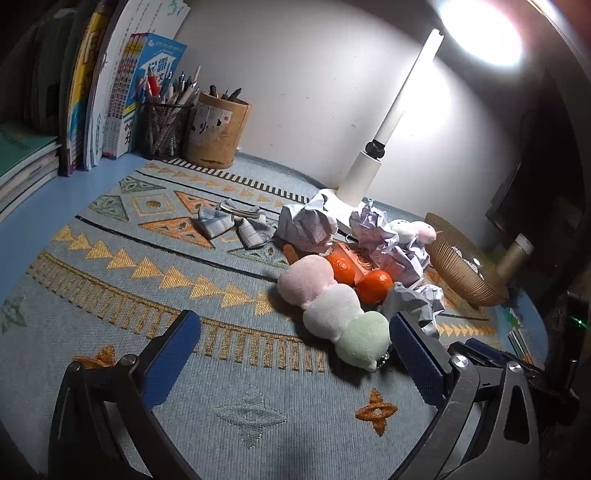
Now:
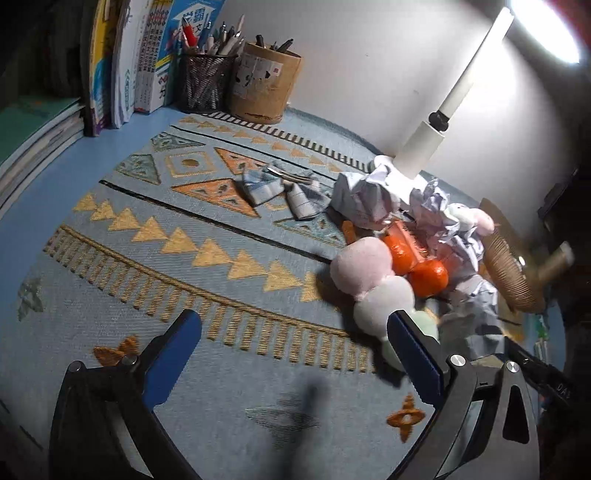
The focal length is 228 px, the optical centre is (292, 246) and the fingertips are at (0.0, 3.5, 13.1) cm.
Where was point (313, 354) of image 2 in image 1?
[271, 358]
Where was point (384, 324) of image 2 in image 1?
[332, 326]
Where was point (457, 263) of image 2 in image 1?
[400, 270]
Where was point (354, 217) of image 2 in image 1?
[297, 242]
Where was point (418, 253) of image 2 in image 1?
[362, 267]
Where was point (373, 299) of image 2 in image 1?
[319, 306]
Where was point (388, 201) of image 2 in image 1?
[326, 224]
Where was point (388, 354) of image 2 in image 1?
[344, 354]
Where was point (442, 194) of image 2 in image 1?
[378, 212]
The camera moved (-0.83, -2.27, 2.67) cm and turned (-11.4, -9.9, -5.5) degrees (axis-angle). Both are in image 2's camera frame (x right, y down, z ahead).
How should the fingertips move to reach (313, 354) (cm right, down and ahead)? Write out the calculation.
In image 1: (271, 358)
Lens distortion: small
Corrected for the turn = (271, 358) rotated by (11.4, 9.9, 5.5) degrees = (303, 305)
Disparity in y = 305 − 354 = -49 px
Pixels from centre = 305 − 246 = 59 px
Depth = (focal length × move down − pixels from centre × move ahead) ÷ disparity = (228 × (-2.27) − 59 × 2.67) ÷ (-49) = (-517.56 − 157.53) ÷ (-49) = -675.09 ÷ (-49) = 13.8 cm
Right of the camera ≈ 1.3 cm
Down from the camera ≈ 7.1 cm
Offset = (right, down, depth) − fingertips = (1.3, 7.1, 13.8) − (0.0, 3.5, 13.1) = (1.3, 3.6, 0.7) cm
Is that point where the fingertips would close? no
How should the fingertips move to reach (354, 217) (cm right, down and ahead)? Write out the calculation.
In image 1: (297, 242)
Lens distortion: small
Corrected for the turn = (297, 242) rotated by (11.4, 9.9, 5.5) degrees = (340, 198)
Disparity in y = 198 − 217 = -19 px
Pixels from centre = 198 − 246 = -48 px
Depth = (focal length × move down − pixels from centre × move ahead) ÷ disparity = (228 × (-2.27) − (-48) × 2.67) ÷ (-19) = (-517.56 − (-128.16)) ÷ (-19) = -389.4 ÷ (-19) = 20.5 cm
Right of the camera ≈ 5.7 cm
Down from the camera ≈ -2.7 cm
Offset = (right, down, depth) − fingertips = (5.7, -2.7, 20.5) − (0.0, 3.5, 13.1) = (5.7, -6.2, 7.4) cm
Is that point where the fingertips would close? no
